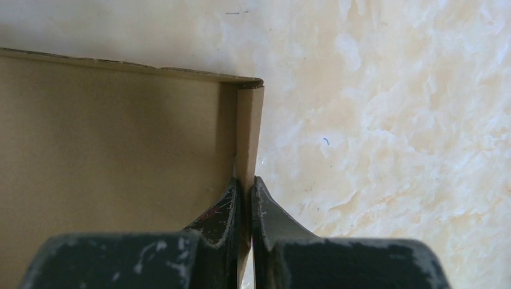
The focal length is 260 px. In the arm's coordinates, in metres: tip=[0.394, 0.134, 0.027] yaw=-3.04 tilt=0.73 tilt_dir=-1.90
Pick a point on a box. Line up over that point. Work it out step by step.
Box: at (130, 135)
Where the gripper would land: (244, 177)
Gap right in the image ~ -0.059 m
Gap up in the image ~ 0.029 m
Image right, in the arm's axes = (cos(yaw), sin(yaw)) = (cos(-3.04), sin(-3.04)) = (-0.995, -0.101)
Image up, in the arm's axes = (-sin(yaw), cos(yaw)) = (0.101, -0.995)
Move = gap right * image right + gap up * image up = -0.059 * (-0.995, -0.101) + 0.029 * (0.101, -0.995) = (0.062, -0.023) m
Target = tip + move = (0.394, 0.134) + (0.062, -0.023) = (0.456, 0.111) m
Length of the move = sqrt(0.062**2 + (-0.023)**2) = 0.066 m
Lined up before the move (within 0.02 m)? 0.066 >= 0.02, so no
